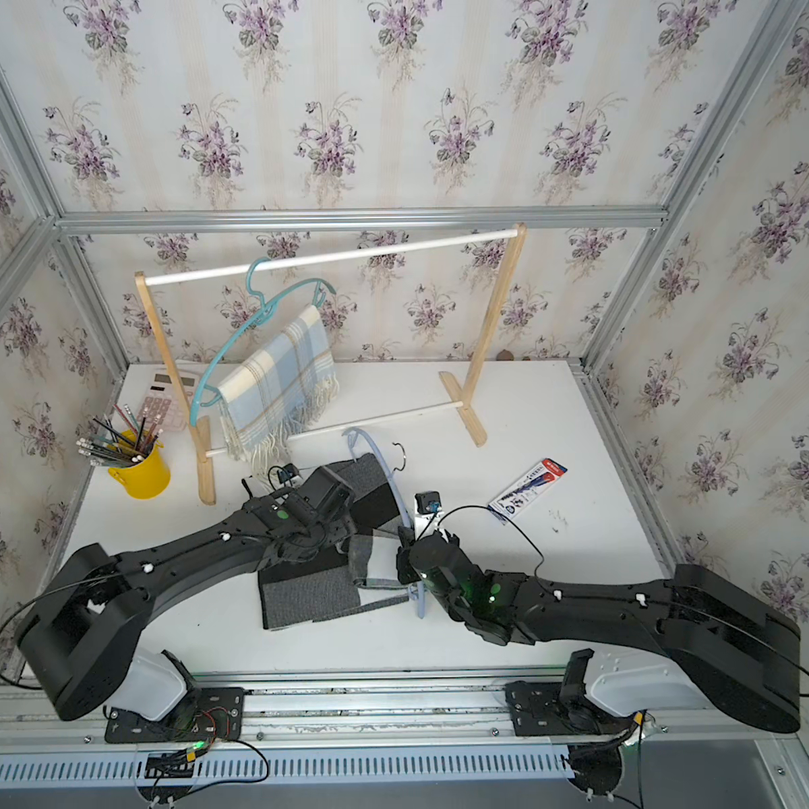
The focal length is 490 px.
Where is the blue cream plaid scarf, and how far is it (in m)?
(284, 394), 0.915 m
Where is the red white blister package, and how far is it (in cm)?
(547, 472), 101.0 cm
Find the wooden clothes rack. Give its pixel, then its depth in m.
(467, 405), 1.129 m
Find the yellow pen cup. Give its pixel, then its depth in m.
(147, 478), 0.926 m
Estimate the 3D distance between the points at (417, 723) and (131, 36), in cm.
113.8
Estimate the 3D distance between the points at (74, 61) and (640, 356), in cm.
120.7
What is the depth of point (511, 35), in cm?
77.3
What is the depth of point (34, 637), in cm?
44.8
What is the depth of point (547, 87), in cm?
82.3
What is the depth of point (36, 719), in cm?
75.8
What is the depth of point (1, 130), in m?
0.814
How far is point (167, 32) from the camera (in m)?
0.756
